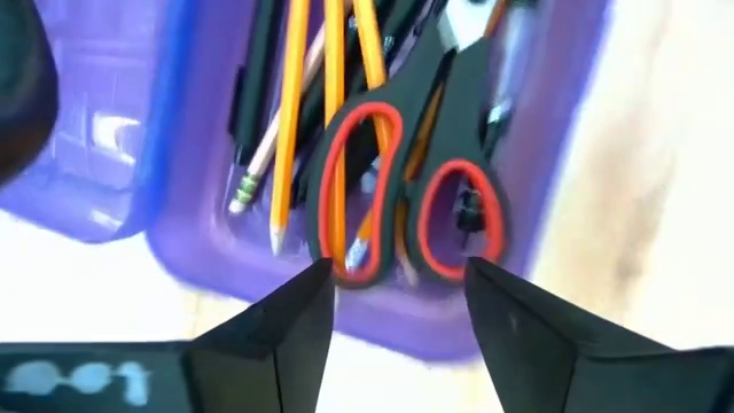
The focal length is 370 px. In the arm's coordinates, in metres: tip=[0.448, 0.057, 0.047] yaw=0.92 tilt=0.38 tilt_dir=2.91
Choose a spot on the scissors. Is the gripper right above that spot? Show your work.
Scissors: pixel (414, 196)
Going straight down, the gripper lands at: (408, 263)
Offset right in the image ≈ 0.002 m
Offset up in the image ≈ 0.023 m
Image right, in the arm's axes = (cos(yaw), sin(yaw)) = (cos(0.92), sin(0.92)) = (0.606, 0.796)
Image up, in the arm's axes = (-sin(yaw), cos(yaw)) = (-0.796, 0.606)
Move = offset right × image right + offset up × image up = 0.002 × (0.606, 0.796) + 0.023 × (-0.796, 0.606) = (-0.017, 0.016) m
New position = tip + move = (0.448, 0.057) + (-0.017, 0.016) = (0.431, 0.073) m
Distance to move = √((-0.017)² + 0.016²) = 0.023 m
Lined up (within 0.02 m)? 0.023 ≥ 0.02, so no
